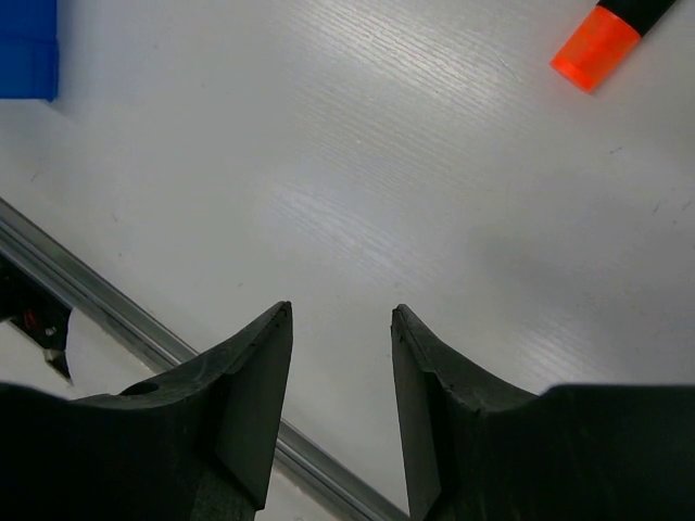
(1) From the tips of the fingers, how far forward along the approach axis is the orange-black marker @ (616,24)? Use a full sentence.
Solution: The forward distance from the fingertips along the gripper's pointing direction to the orange-black marker @ (616,24) is 135mm.
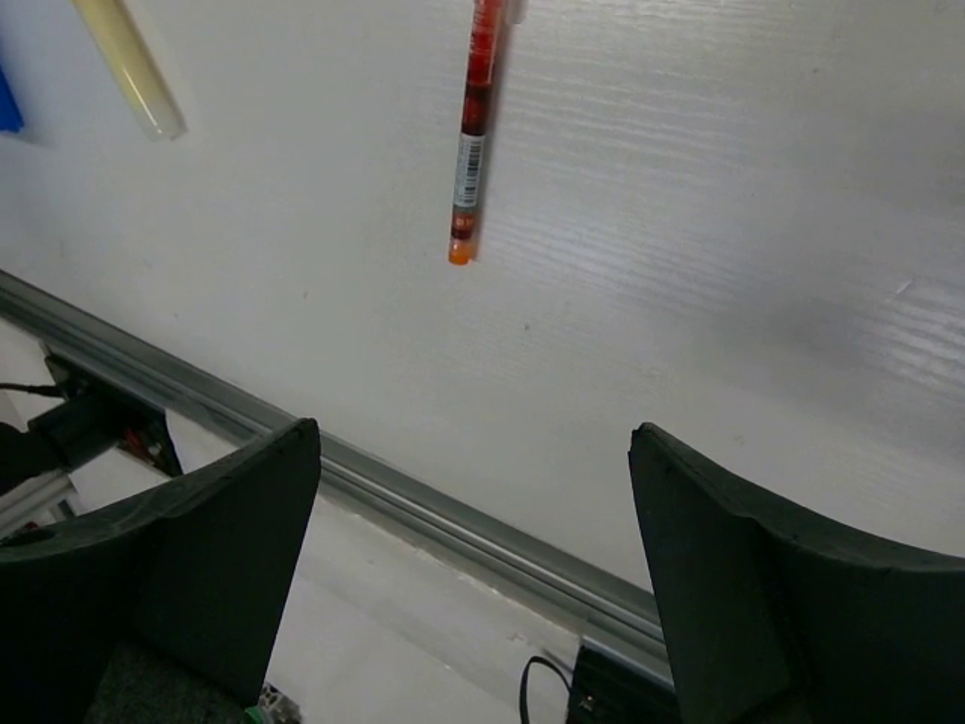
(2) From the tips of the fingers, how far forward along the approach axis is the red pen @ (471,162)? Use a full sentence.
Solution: The forward distance from the fingertips along the gripper's pointing direction to the red pen @ (471,162) is 126mm.
